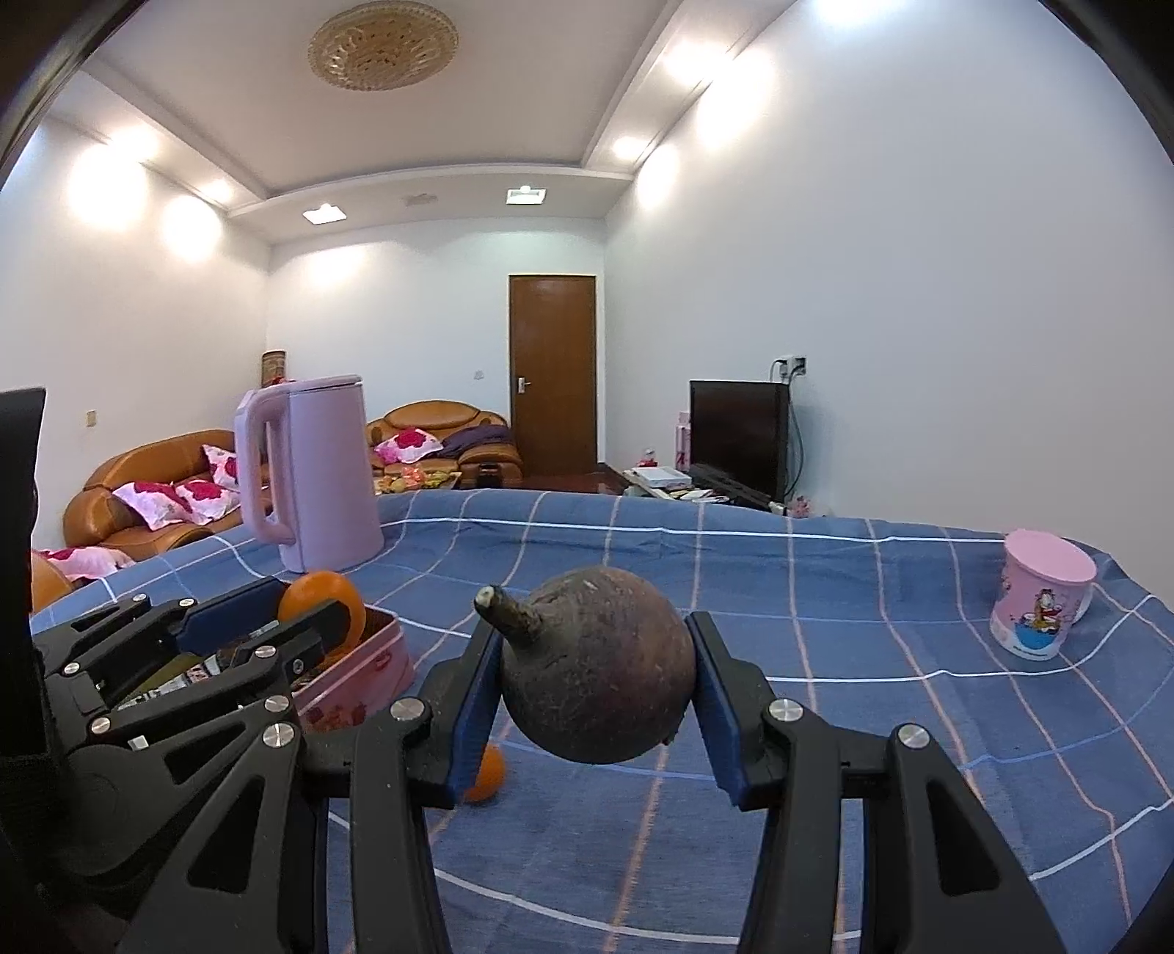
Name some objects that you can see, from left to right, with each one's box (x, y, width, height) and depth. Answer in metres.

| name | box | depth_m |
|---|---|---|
| pink floral pillow | [203, 445, 35, 45] | 2.248 |
| pink electric kettle | [235, 376, 149, 197] | 0.430 |
| orange fruit | [277, 571, 90, 95] | 0.151 |
| pink box | [293, 607, 122, 125] | 0.239 |
| brown leather sofa | [366, 400, 156, 87] | 3.717 |
| pink floral pillow | [374, 428, 69, 37] | 3.330 |
| orange fruit | [464, 743, 42, 61] | 0.175 |
| brown wooden door | [510, 275, 88, 201] | 4.176 |
| black television | [690, 381, 100, 128] | 1.788 |

